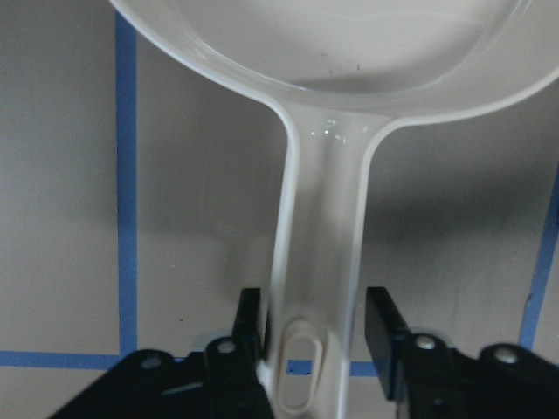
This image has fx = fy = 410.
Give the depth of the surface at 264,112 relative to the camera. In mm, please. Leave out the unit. 208
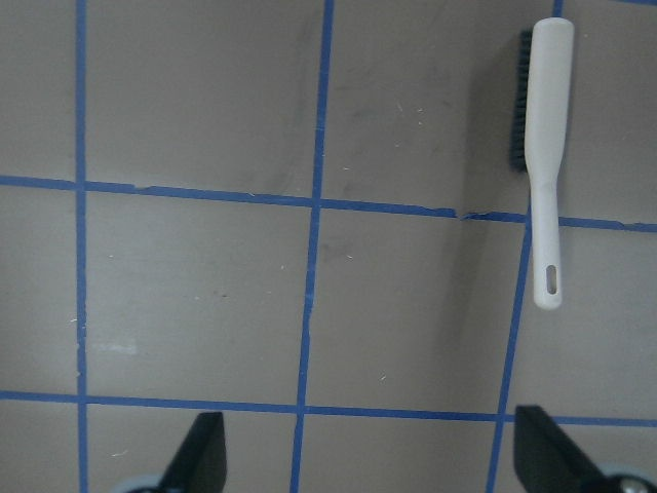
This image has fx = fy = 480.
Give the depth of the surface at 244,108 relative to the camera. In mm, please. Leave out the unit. 487
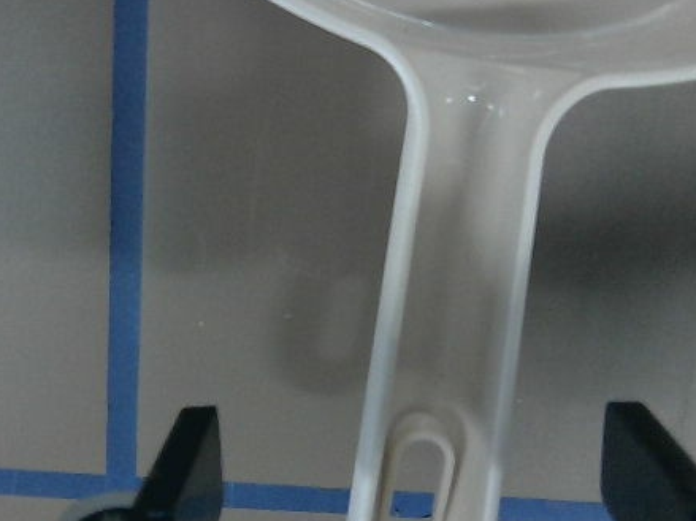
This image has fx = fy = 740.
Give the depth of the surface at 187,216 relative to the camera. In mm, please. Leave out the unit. 229
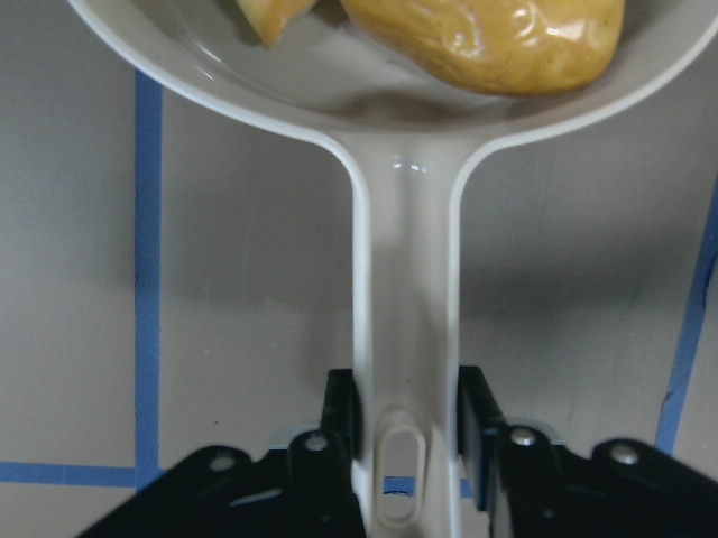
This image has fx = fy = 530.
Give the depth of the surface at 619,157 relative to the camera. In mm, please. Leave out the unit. 218
